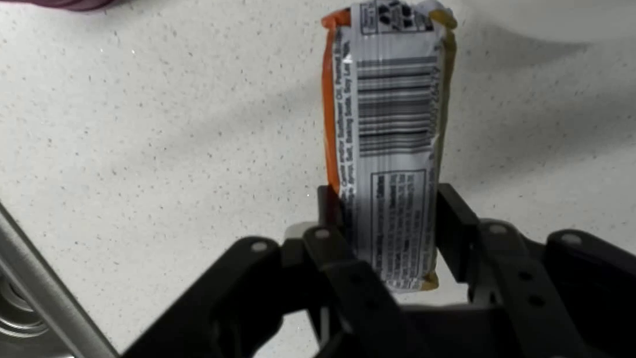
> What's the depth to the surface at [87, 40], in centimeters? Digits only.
29
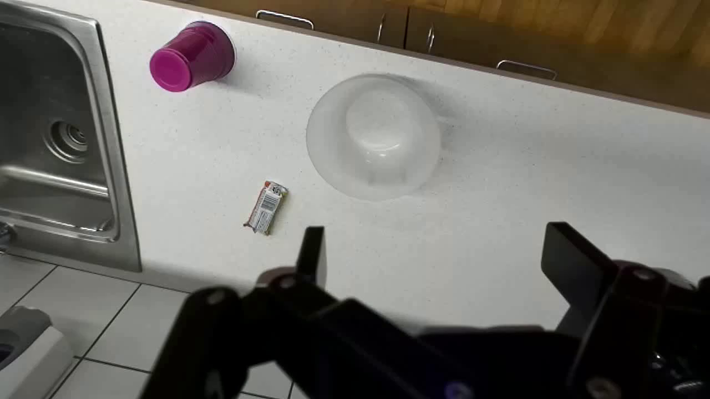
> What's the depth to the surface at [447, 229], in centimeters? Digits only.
77
